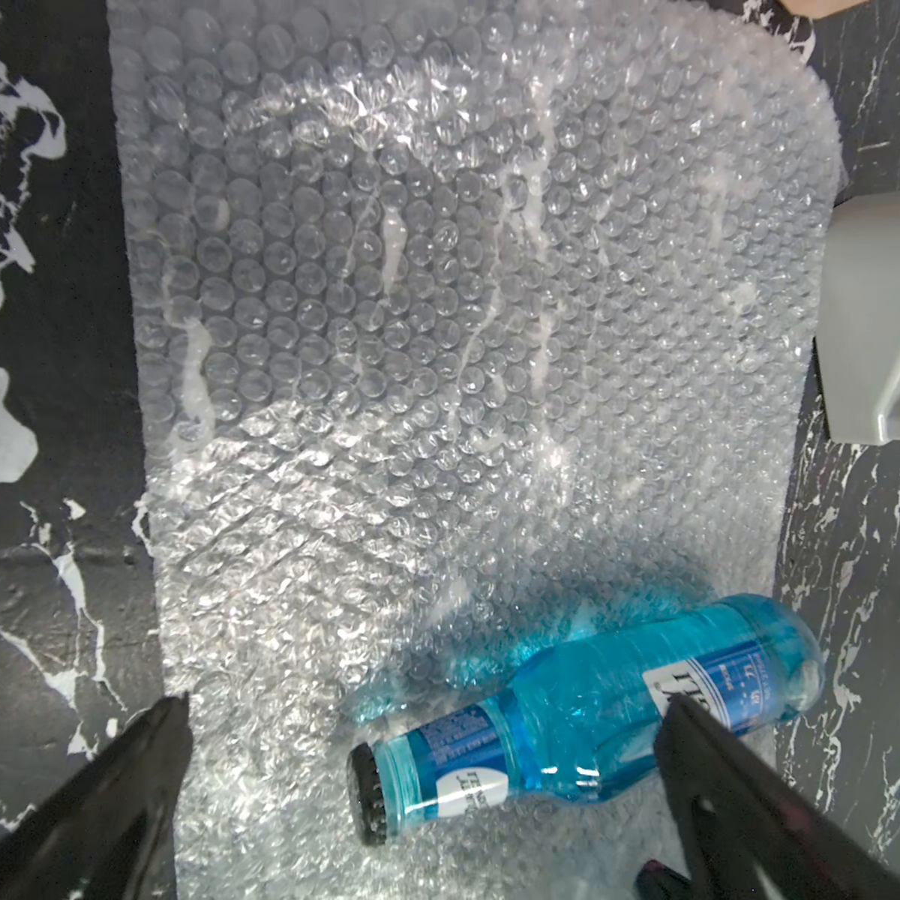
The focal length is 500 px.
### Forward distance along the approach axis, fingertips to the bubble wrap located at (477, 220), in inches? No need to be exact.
5

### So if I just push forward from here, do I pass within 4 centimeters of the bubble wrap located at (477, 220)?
No

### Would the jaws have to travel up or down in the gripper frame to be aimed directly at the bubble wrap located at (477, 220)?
up

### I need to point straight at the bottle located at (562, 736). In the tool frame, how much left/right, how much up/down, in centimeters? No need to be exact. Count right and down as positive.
(5, 8)

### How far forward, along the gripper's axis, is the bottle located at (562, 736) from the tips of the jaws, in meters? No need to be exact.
0.05

